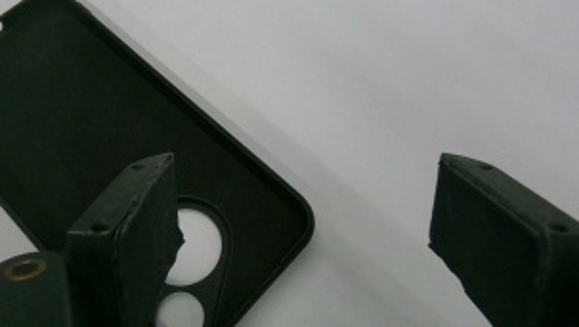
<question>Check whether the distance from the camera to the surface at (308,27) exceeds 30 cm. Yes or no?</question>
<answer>no</answer>
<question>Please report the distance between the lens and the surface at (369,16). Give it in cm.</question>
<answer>Roughly 19.9 cm from the viewpoint.</answer>
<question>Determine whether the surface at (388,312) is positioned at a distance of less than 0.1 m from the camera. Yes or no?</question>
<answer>no</answer>
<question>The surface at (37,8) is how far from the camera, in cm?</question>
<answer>Somewhere near 18.6 cm.</answer>
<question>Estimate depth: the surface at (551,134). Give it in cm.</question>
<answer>It's about 18.3 cm away.</answer>
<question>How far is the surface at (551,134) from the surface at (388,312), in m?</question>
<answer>approx 0.105 m</answer>
